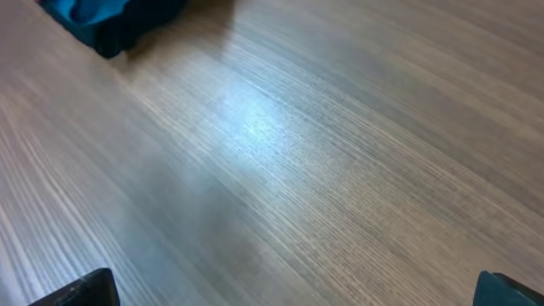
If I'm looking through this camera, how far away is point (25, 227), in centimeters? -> Close to 45.5 centimeters.
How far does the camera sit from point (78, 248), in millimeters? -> I'd estimate 421 millimeters.
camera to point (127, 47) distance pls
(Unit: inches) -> 19.9 inches, roughly.
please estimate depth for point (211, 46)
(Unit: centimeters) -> Looks like 46.2 centimeters.
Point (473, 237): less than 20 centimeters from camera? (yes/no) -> no
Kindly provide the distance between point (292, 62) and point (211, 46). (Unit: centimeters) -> roughly 11.2 centimeters
